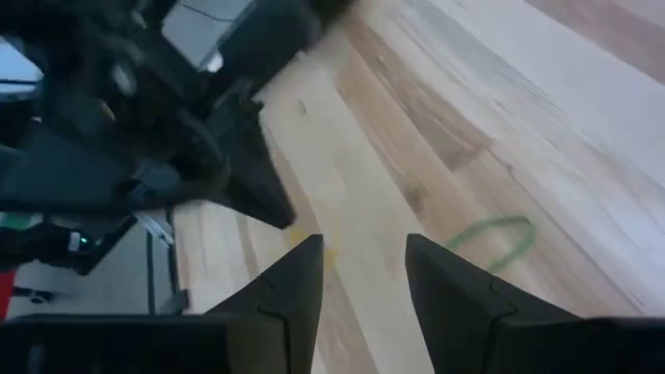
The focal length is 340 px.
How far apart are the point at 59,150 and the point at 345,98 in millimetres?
281

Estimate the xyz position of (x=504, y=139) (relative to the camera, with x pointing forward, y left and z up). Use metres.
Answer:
(0.255, -0.129, 0.037)

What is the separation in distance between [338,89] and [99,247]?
54.4 cm

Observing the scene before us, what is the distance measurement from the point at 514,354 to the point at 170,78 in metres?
0.181

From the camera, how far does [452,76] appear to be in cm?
30.0

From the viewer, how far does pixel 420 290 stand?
0.093 meters

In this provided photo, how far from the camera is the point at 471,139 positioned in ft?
0.888

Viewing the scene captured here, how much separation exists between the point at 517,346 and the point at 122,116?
16.4cm

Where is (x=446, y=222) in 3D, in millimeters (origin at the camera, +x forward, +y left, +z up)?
(261, -87, -26)

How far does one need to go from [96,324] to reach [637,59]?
0.307 m

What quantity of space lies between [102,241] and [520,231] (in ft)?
2.221

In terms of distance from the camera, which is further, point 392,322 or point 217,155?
point 392,322

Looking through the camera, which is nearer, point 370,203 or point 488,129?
point 488,129

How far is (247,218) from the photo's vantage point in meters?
0.409

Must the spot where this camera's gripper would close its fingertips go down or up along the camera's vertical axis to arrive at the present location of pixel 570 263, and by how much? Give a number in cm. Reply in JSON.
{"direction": "down", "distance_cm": 2.8}

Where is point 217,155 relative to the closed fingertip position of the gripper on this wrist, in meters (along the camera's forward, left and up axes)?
(0.072, 0.073, 0.036)

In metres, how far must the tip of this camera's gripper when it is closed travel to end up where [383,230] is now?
0.187

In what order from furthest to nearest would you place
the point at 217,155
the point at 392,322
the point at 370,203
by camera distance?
the point at 370,203, the point at 392,322, the point at 217,155

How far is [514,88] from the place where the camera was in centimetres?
26.2

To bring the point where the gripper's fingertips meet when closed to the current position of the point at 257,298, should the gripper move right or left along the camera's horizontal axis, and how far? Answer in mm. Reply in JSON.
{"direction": "left", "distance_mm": 25}

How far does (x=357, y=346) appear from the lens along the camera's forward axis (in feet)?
0.894

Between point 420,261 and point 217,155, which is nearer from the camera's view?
point 420,261

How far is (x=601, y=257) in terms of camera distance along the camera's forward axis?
19.9 cm

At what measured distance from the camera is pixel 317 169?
0.364 metres

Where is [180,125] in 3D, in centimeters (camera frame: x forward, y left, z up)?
(16.4, 7.5, 3.1)

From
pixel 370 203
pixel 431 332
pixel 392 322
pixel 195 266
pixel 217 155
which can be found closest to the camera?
pixel 431 332

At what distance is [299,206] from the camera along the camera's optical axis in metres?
0.362
